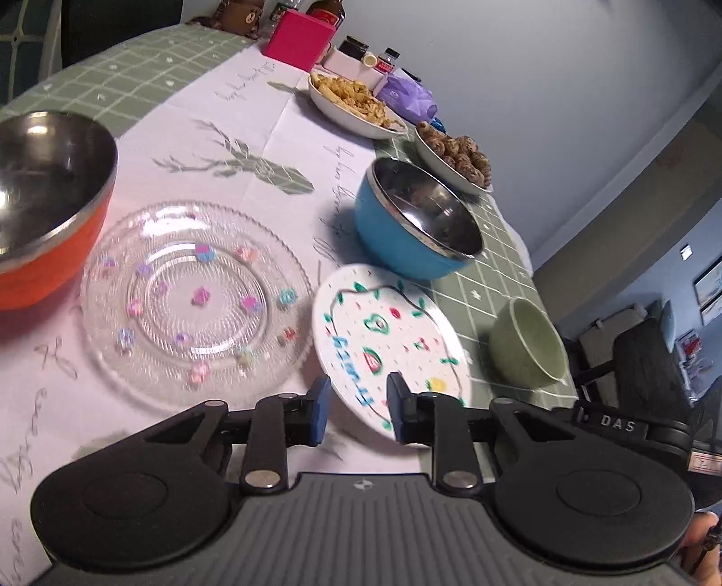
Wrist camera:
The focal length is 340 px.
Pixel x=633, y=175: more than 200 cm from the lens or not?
No
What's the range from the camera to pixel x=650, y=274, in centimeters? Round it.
174 cm
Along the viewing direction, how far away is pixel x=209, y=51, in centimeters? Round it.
44 cm
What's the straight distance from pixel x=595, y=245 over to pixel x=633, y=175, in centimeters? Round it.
115 cm
